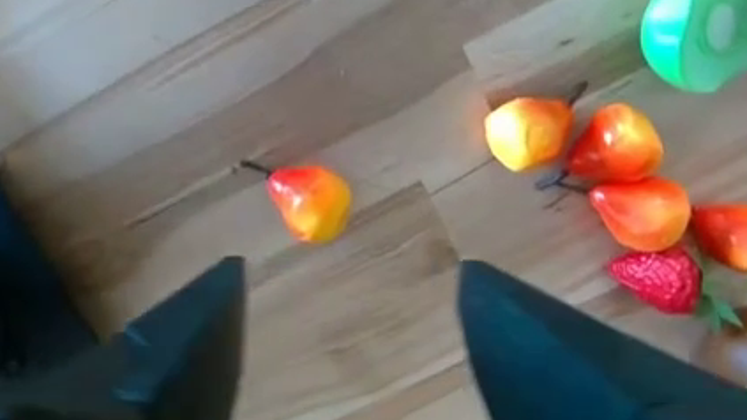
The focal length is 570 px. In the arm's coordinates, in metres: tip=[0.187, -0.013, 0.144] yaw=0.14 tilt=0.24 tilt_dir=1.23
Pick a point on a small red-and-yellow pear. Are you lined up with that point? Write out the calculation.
Small red-and-yellow pear: pixel (309, 202)
Going straight down, the gripper lands at: (289, 193)
Error right in the picture ≈ 0.008 m
Error up in the picture ≈ -0.003 m
Picture right, in the arm's axes = (cos(yaw), sin(yaw)) = (cos(0.14), sin(0.14)) = (0.990, 0.140)
Picture up, in the arm's axes = (-sin(yaw), cos(yaw)) = (-0.140, 0.990)
Move = error right × picture right + error up × picture up = 0.008 × (0.990, 0.140) + (-0.003) × (-0.140, 0.990) = (0.008, -0.002) m
Target = tip + move = (0.187, -0.013) + (0.008, -0.002) = (0.195, -0.015) m
Distance to move = √(0.008² + (-0.002)²) = 0.008 m
Lined up (within 0.02 m)? 0.008 < 0.02, so yes
